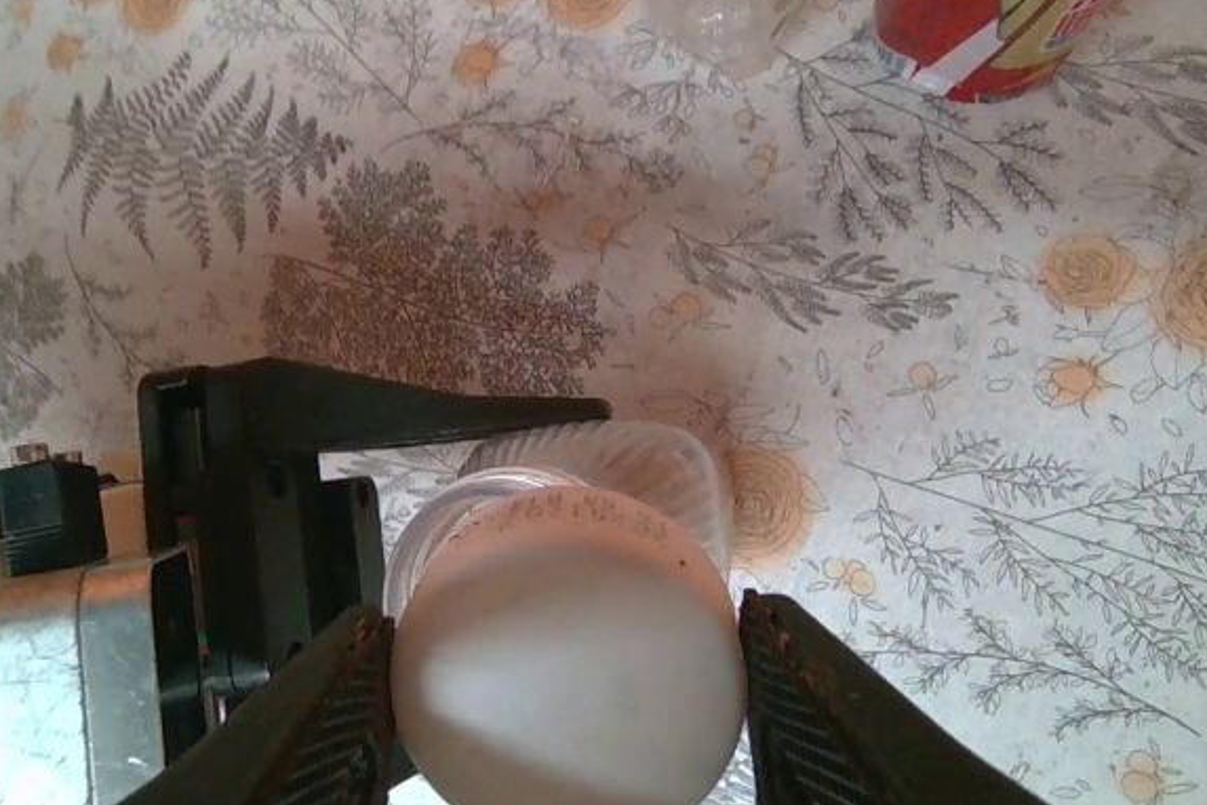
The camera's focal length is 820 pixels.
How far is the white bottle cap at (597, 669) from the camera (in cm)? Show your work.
Real size ≈ 3.9 cm
Edges: (392, 669), (742, 669)
Size in the image = 742 - 392 = 350 px
Depth = focal length · real size / size in the image = 820 · 3.9 / 350 = 9.1 cm
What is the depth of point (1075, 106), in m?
0.289
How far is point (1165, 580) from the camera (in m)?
0.269
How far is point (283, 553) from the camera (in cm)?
18.0
